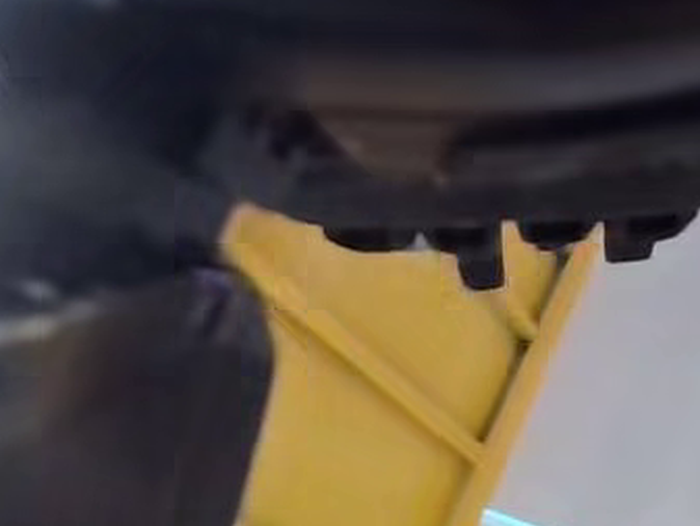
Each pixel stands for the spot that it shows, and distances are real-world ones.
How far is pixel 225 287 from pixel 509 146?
1.18 inches

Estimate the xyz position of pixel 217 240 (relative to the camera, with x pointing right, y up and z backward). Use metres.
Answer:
(-0.012, 0.002, -0.064)

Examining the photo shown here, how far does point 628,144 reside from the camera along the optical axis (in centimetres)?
6.0

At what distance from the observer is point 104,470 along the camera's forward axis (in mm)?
54

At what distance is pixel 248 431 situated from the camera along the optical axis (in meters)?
0.07

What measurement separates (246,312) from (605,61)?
0.04m

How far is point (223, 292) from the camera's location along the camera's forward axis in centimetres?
6.1

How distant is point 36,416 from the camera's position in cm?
5.0

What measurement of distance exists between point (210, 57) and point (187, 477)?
1.46 inches

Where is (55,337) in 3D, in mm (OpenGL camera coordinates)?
(-21, -6, -50)

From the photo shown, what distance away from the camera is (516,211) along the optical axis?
0.07 meters

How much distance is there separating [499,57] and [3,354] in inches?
1.68

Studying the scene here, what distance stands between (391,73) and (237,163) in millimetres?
17

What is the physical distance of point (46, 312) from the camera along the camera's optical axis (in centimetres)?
5.0

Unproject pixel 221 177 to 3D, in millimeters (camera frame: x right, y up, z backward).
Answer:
(-12, 8, -63)

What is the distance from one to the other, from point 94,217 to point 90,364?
1.3cm

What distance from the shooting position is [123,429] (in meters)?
0.06

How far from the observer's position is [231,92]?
0.06m
